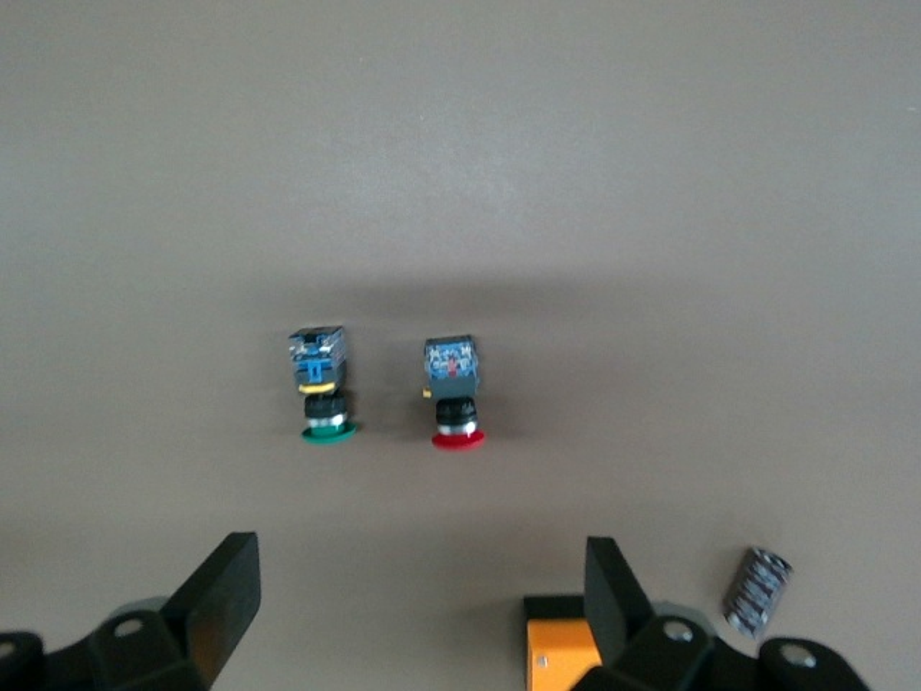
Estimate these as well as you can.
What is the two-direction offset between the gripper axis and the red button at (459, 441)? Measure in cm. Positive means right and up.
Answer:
1.0, -3.2
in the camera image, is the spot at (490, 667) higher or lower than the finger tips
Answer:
lower
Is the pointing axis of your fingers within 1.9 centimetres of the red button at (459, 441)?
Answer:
no
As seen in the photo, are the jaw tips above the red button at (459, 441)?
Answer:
no
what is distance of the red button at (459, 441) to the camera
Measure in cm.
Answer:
39.3
